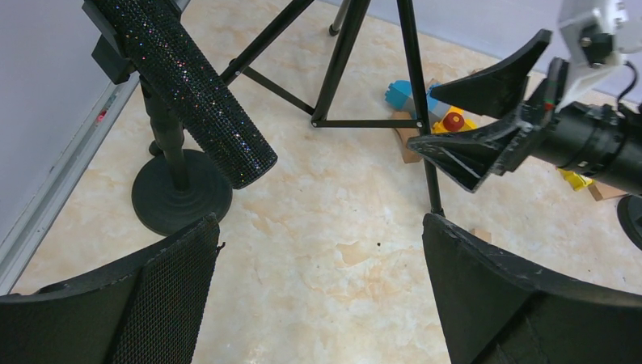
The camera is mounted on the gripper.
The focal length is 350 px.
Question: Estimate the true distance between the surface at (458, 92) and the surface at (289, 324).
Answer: about 0.31 m

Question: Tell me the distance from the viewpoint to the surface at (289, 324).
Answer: about 0.37 m

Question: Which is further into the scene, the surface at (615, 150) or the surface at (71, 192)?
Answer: the surface at (71, 192)

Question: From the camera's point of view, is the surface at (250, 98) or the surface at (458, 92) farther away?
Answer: the surface at (250, 98)

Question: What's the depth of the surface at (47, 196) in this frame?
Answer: about 0.38 m

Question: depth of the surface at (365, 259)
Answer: about 0.42 m

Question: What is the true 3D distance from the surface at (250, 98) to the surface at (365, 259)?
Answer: about 0.27 m

